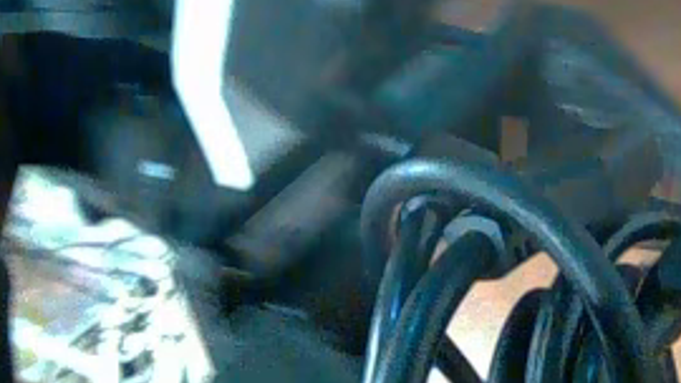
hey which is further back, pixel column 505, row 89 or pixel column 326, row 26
pixel column 505, row 89
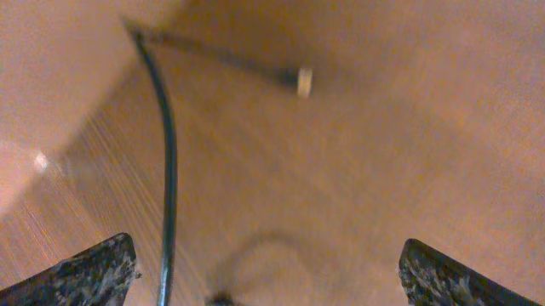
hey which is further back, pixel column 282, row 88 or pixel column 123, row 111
pixel column 123, row 111
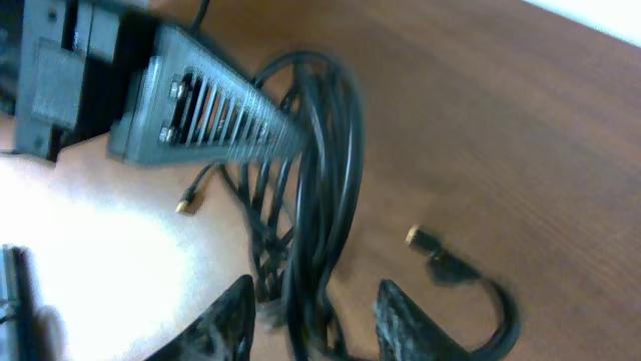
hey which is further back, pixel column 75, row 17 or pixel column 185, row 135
pixel column 185, row 135
